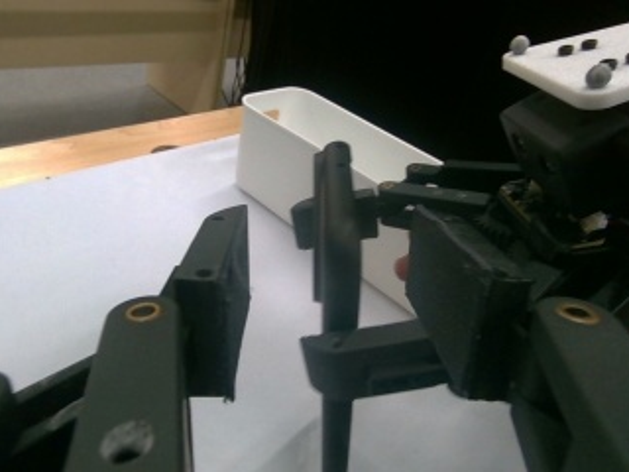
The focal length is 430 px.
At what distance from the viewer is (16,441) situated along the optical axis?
0.191ft

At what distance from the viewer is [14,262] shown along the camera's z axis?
0.977 feet

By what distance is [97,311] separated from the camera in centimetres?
28.6

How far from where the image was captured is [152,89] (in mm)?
2144

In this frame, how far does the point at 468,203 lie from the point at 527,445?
0.399ft

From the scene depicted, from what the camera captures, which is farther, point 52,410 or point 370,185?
point 370,185

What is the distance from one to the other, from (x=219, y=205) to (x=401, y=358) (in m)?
0.319

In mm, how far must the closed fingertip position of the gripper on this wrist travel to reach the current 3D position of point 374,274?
264

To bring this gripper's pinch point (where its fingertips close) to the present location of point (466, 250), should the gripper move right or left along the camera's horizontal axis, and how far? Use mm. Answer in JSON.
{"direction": "right", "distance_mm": 26}

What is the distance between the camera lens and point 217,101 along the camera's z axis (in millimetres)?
1896

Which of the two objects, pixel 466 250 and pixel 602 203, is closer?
pixel 466 250

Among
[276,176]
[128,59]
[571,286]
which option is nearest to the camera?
[571,286]

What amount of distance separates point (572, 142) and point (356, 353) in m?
0.094

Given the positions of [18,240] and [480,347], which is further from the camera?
[18,240]

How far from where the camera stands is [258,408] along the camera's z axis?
0.266 meters

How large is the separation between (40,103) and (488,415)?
6.854 feet

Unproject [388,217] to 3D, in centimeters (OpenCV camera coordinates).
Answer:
(3.4, -0.9, 20.4)

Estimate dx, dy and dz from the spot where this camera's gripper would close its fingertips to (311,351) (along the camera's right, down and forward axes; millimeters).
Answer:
(-4, 33, 17)

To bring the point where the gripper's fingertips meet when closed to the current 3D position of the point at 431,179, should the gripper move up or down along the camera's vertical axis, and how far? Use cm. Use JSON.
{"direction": "up", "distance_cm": 3.0}

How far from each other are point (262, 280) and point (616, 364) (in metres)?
0.304

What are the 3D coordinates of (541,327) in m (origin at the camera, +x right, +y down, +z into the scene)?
(0.035, 0.014, 0.069)

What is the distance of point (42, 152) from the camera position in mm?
440

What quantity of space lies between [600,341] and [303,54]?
1.419 meters

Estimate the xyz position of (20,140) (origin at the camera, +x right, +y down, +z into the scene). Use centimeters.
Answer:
(-110.6, -35.9, 152.7)

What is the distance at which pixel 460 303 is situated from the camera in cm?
8.3

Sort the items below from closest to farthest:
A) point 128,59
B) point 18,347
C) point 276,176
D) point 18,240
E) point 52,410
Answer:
point 52,410, point 18,347, point 18,240, point 276,176, point 128,59

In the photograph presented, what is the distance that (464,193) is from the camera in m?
0.189
